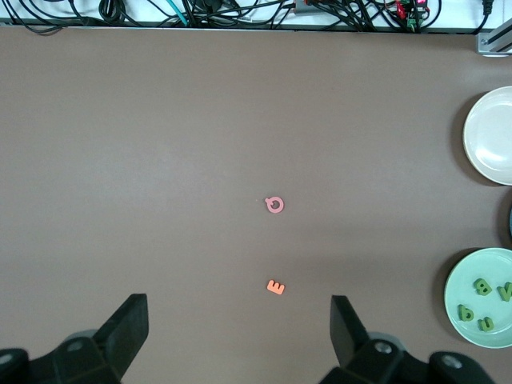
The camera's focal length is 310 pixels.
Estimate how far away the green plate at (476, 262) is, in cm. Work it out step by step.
Real size ≈ 18.6 cm
Edges: (477, 250), (477, 345)
Apparent size = 345 - 250 = 95 px
Distance = focal length × real size / apparent size = 310 × 18.6 / 95 = 60.7 cm
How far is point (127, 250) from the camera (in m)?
0.630
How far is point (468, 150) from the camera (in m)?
0.617
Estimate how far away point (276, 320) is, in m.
0.631
